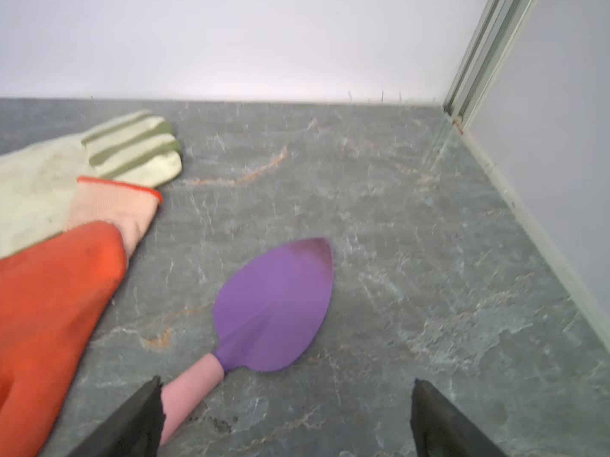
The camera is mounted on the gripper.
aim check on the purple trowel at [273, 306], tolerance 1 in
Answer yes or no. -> no
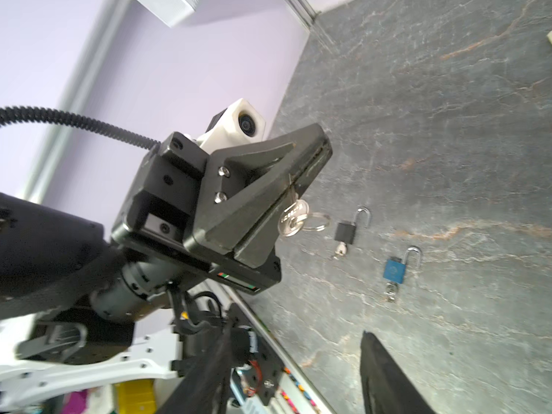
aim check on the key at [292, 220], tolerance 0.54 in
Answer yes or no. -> no
